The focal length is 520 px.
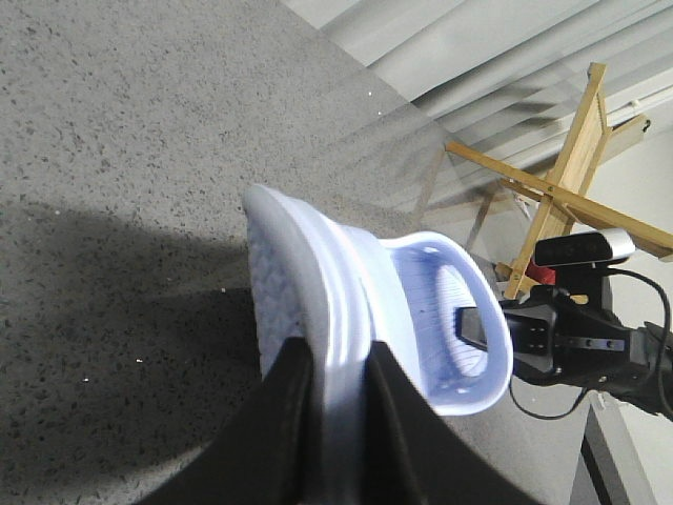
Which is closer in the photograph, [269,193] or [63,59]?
[269,193]

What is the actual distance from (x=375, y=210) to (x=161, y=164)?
0.287 metres

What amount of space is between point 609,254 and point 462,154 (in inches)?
22.84

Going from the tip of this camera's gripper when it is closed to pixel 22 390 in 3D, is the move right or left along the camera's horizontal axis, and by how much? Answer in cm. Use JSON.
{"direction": "left", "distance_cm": 10.6}

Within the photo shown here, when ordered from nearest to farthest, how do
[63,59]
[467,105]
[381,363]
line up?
[381,363], [63,59], [467,105]

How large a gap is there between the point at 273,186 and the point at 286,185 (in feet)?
0.062

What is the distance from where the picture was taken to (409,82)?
77.2 centimetres

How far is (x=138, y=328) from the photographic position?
22.6 centimetres

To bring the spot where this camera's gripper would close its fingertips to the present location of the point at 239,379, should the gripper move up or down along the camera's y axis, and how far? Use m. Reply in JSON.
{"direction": "down", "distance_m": 0.043}

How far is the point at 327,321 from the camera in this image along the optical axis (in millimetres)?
104

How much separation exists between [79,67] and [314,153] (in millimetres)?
227

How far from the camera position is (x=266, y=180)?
365 millimetres

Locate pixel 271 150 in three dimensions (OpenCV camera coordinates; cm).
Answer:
(-4.9, -6.1, 38.8)

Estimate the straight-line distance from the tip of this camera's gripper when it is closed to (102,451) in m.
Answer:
0.125

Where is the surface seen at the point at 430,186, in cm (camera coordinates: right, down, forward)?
(13.7, -6.6, 75.8)

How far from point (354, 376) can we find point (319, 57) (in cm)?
49.9

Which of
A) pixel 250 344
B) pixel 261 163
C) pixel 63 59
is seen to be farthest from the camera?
pixel 261 163

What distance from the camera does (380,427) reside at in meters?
0.085

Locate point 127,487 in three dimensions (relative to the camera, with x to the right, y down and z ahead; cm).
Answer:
(-7.8, 9.6, 19.6)

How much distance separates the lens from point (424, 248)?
33.2 cm

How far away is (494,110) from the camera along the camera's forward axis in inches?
40.30

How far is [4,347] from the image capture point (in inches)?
6.99

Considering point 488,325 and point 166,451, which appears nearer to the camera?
point 166,451

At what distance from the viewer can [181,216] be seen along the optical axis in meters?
0.277

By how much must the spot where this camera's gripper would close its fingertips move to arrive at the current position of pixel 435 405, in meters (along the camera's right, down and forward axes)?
(0.058, 0.068, 0.187)

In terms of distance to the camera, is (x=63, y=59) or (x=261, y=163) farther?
(x=261, y=163)

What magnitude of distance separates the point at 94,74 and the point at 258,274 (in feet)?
0.549
